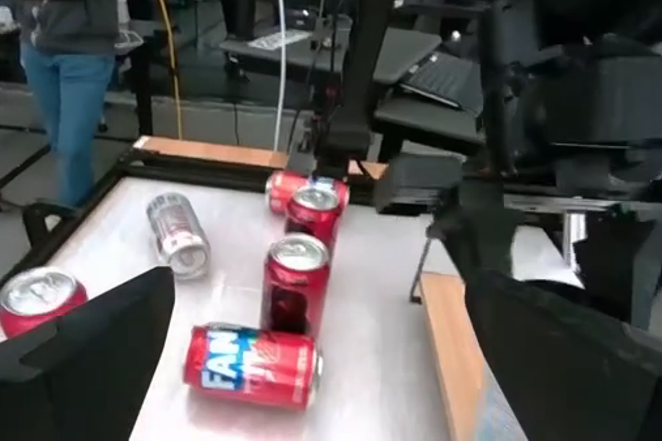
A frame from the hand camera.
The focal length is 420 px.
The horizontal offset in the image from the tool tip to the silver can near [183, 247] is 123 millimetres to the left.
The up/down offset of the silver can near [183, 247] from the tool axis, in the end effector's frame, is 157 millimetres down.
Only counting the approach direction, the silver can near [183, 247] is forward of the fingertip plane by 359 millimetres.
